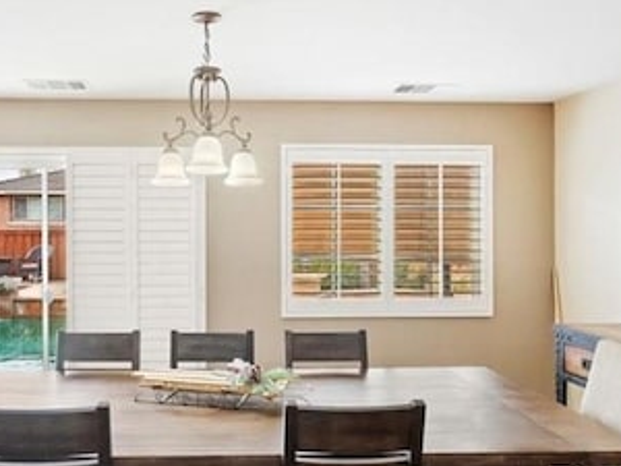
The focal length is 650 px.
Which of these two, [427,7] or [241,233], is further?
[241,233]

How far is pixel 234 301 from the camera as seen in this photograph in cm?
476

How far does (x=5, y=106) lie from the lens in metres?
4.43

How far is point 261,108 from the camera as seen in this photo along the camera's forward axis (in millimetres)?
4753

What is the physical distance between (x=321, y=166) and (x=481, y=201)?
4.05 ft

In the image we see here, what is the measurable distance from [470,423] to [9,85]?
3.40 meters

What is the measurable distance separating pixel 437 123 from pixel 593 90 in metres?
1.02

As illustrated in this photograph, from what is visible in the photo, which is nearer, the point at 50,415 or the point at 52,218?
the point at 50,415

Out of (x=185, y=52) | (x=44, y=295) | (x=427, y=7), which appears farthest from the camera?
(x=44, y=295)

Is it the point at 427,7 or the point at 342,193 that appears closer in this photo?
the point at 427,7

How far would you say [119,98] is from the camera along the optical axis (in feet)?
14.7

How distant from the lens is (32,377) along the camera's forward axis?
9.57 ft

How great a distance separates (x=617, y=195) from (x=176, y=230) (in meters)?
2.94

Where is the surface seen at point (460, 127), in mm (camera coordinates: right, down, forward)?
(1093, -796, 5058)

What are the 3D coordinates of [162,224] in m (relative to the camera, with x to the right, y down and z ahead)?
(-1.09, -0.06, 4.63)

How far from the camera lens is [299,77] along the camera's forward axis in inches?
159

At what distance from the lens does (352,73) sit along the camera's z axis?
398cm

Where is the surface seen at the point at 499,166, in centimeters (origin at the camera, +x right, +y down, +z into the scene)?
(138, -50, 510)

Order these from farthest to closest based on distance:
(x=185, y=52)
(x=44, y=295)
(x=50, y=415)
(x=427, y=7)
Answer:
(x=44, y=295), (x=185, y=52), (x=427, y=7), (x=50, y=415)

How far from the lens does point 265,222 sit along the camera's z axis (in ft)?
15.7

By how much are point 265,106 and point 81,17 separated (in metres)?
2.09

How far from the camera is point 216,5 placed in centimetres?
270

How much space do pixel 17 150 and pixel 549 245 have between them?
4.00 m
